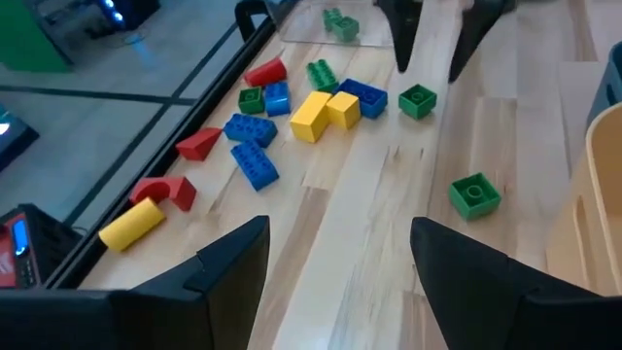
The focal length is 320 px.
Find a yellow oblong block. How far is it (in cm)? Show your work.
Pixel: (143, 217)
Endpoints: (123, 214), (140, 237)
Size in pixels = √((140 - 123)² + (237 - 214)²) = 29 px
Physical size ≈ 3.0 cm
Distance = focal length · physical size / size in pixels = 320 · 3.0 / 29 = 33.1 cm
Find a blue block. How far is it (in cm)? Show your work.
Pixel: (258, 168)
Endpoints: (243, 171), (265, 156)
Size in pixels = √((265 - 243)² + (171 - 156)²) = 27 px
Physical size ≈ 3.0 cm
Distance = focal length · physical size / size in pixels = 320 · 3.0 / 27 = 35.6 cm
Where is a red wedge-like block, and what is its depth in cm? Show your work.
Pixel: (195, 146)
Endpoints: (182, 156), (219, 134)
Size in pixels = √((219 - 182)² + (156 - 134)²) = 43 px
Physical size ≈ 5.6 cm
Distance = focal length · physical size / size in pixels = 320 · 5.6 / 43 = 41.7 cm
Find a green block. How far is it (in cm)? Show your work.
Pixel: (473, 194)
Endpoints: (462, 179), (486, 214)
Size in pixels = √((486 - 462)² + (214 - 179)²) = 42 px
Physical size ≈ 3.7 cm
Distance = focal length · physical size / size in pixels = 320 · 3.7 / 42 = 28.2 cm
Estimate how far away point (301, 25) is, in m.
0.53
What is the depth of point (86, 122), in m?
2.16
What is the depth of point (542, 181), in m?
0.30
